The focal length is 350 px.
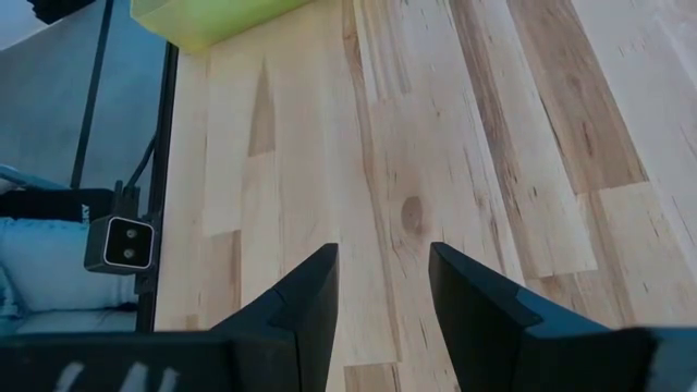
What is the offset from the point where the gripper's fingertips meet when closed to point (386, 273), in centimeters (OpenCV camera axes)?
(1.5, 3.9, 15.6)

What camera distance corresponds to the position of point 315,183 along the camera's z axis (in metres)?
0.31

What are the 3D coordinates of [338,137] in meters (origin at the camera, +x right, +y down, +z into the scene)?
(-0.012, -0.053, 0.316)

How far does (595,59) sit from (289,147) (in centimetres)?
25.5

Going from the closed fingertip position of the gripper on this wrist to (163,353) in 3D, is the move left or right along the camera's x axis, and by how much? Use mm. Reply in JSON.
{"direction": "left", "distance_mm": 30}

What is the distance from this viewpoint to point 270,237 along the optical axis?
0.31 meters

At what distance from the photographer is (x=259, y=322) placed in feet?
0.20

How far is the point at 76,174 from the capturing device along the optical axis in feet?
5.58

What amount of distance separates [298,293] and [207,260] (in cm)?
28.4

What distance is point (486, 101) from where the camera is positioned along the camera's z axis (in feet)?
0.91

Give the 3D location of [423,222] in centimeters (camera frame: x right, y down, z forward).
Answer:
(5.4, 1.9, 26.7)

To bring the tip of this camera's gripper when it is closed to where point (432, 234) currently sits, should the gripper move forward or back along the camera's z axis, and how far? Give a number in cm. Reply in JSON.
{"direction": "forward", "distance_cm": 15.2}

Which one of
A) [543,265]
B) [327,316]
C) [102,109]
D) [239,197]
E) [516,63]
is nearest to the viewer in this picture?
[327,316]

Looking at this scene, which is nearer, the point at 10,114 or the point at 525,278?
the point at 525,278

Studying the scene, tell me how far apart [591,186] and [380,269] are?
0.510 feet

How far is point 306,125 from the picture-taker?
33.2 centimetres

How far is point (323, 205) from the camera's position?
301 mm

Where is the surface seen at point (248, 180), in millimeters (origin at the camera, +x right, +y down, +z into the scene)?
(-98, -16, 336)

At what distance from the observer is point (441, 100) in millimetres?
291

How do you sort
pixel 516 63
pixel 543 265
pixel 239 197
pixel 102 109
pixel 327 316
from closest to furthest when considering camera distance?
pixel 327 316
pixel 543 265
pixel 516 63
pixel 239 197
pixel 102 109

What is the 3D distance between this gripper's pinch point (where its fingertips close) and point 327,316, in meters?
0.03

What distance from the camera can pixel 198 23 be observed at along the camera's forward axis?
37.9cm

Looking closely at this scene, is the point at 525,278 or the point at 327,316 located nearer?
the point at 327,316

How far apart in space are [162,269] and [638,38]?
441mm

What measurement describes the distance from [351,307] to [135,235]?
215 millimetres

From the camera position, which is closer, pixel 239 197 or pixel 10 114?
pixel 239 197

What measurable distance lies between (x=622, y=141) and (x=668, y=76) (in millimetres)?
55
